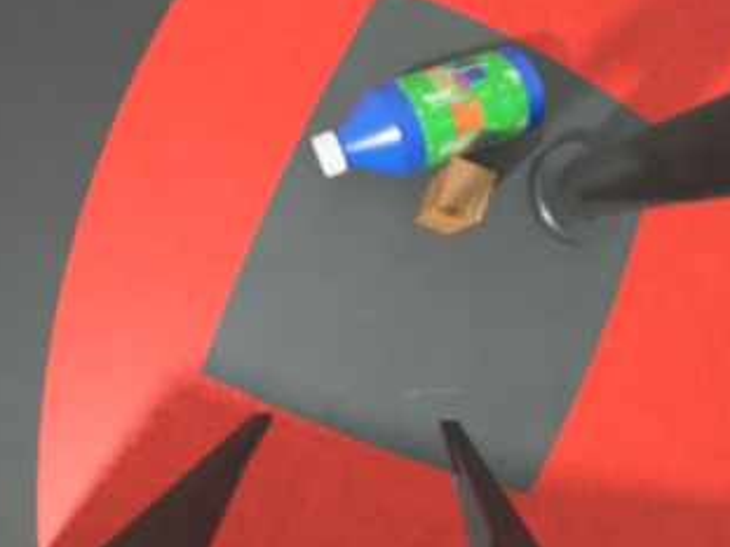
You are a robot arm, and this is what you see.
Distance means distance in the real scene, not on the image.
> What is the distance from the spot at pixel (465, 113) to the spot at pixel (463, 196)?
roughly 6.5 cm
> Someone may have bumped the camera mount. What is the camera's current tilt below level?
roughly 87 deg
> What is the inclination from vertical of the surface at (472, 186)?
roughly 90 deg
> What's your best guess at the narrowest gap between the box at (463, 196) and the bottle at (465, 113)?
roughly 0.9 cm
